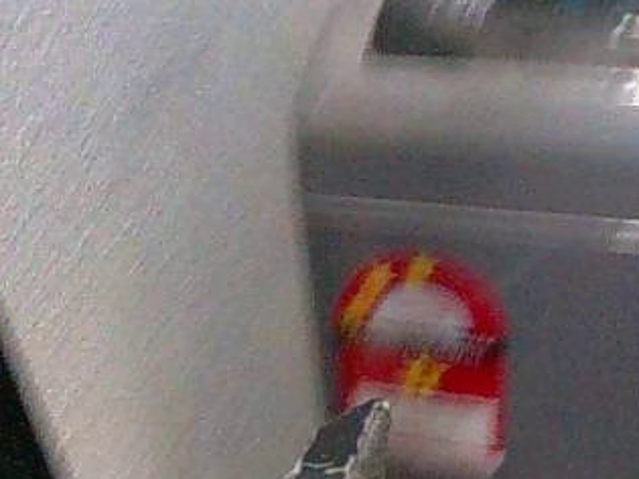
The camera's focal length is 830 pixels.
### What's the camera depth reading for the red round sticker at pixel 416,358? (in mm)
368

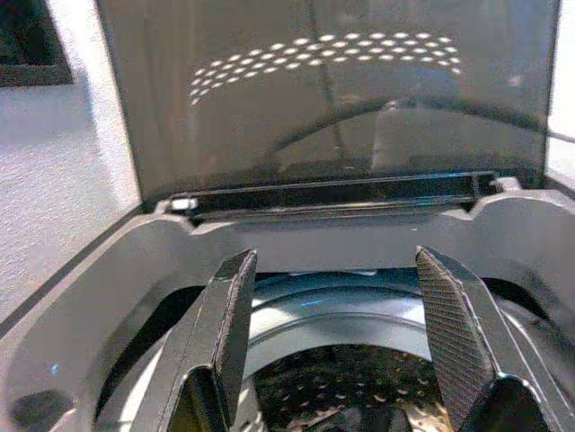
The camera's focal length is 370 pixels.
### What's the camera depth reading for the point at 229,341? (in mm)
76

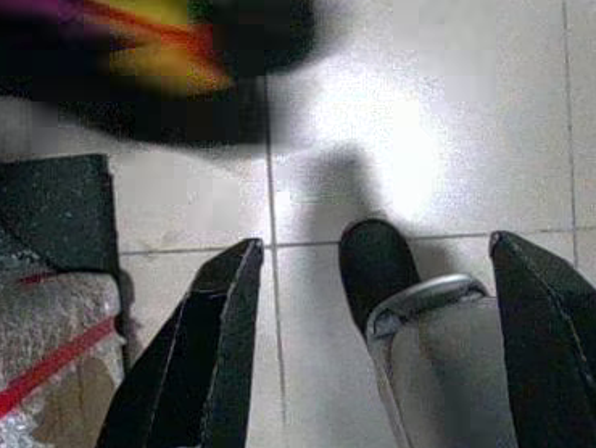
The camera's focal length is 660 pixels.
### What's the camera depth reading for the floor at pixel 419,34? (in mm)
599

